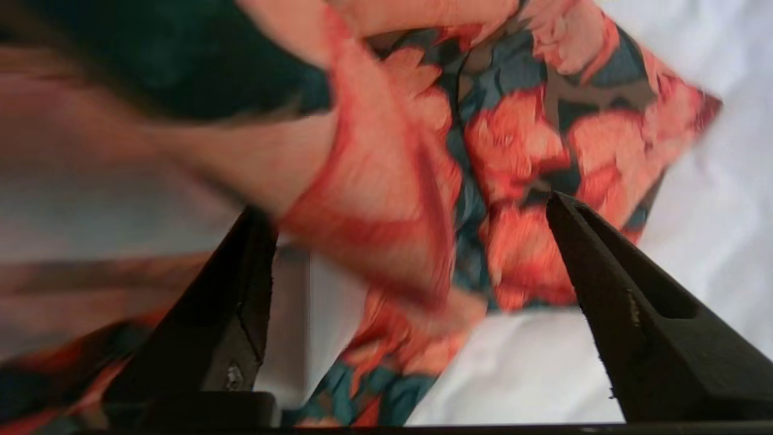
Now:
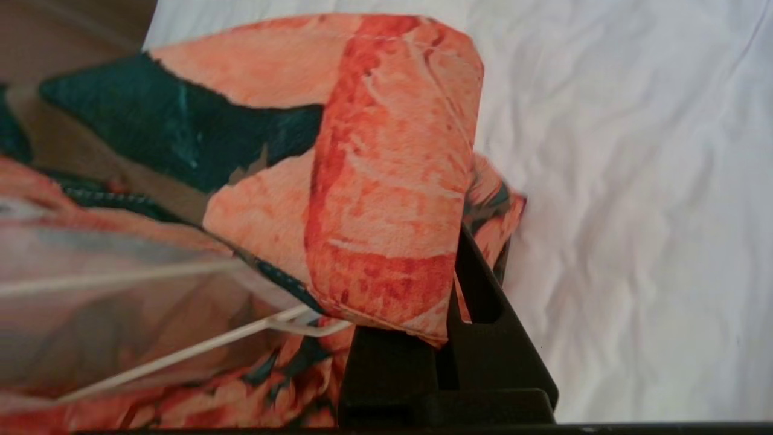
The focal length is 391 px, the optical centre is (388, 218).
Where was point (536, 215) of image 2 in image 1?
[733, 128]
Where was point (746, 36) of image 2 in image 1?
out of view
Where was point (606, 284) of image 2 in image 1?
out of view
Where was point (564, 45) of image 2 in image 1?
out of view
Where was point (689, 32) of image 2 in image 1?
out of view
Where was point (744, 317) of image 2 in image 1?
out of view
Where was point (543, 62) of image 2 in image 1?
out of view
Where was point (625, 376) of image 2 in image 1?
out of view
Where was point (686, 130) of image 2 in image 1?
out of view
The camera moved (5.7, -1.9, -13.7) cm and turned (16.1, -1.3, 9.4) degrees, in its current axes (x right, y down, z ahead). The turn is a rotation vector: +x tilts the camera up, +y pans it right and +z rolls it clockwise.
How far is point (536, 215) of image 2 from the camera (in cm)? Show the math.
In image 1: (733, 128)
Lens distortion: small
Corrected for the turn = (733, 128) rotated by (-16.1, 1.3, -9.4) degrees = (723, 184)
Parallax in x = 723 - 536 = 187 px
Pixels from centre = 723 - 388 = 335 px
Depth = (focal length * move right - pixels from centre * move ahead) / parallax = (391 * 5.7 - 335 * (-13.7)) / 187 = (2228.7 - (-4589.5)) / 187 = 6818.2 / 187 = 36.5 cm
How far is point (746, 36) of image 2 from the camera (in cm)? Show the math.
In image 1: out of view, so can't triangulate
Estimated depth ≈ 28.6 cm
